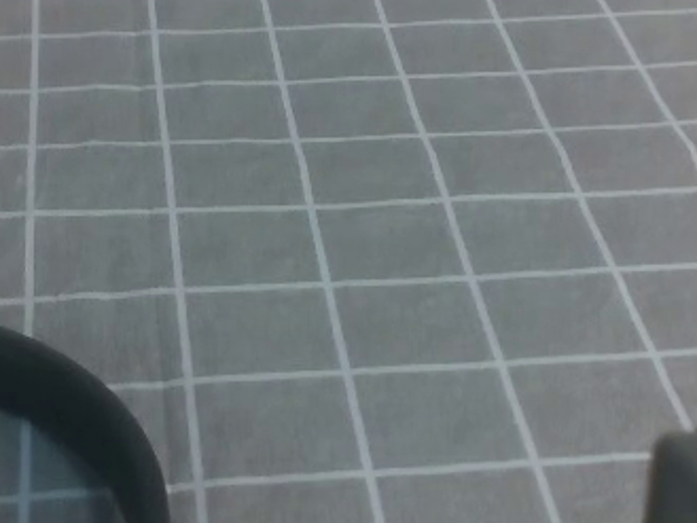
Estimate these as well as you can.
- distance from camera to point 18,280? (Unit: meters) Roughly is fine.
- 0.43 m
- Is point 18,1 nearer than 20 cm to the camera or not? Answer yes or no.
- no
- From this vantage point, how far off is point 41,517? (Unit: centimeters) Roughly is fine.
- 36 cm
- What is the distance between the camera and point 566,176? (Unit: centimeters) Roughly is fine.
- 50 cm
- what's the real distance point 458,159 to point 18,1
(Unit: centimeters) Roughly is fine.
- 21 cm
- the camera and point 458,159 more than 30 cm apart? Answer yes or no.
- yes
